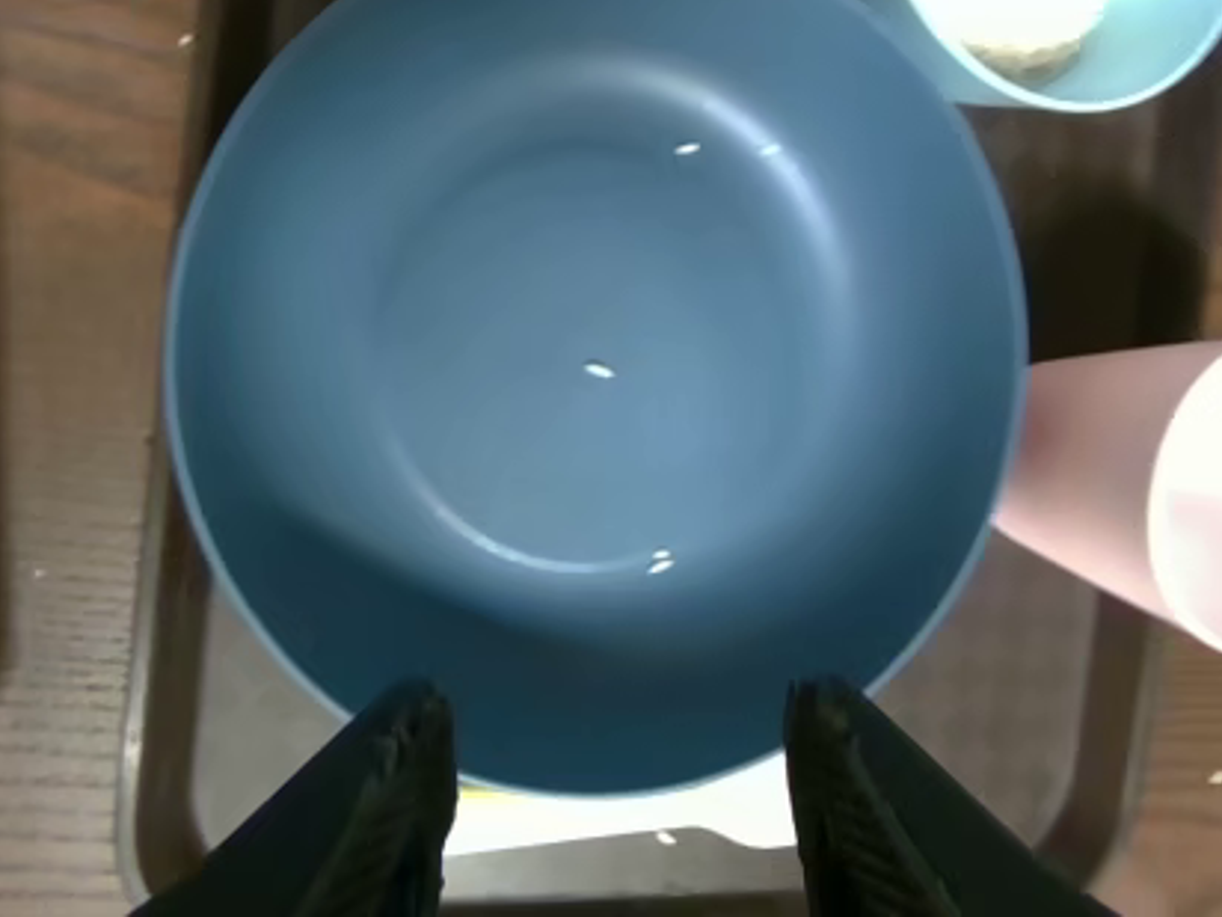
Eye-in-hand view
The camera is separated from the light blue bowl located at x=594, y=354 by 264 mm.
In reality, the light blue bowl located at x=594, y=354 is 200 mm wide.
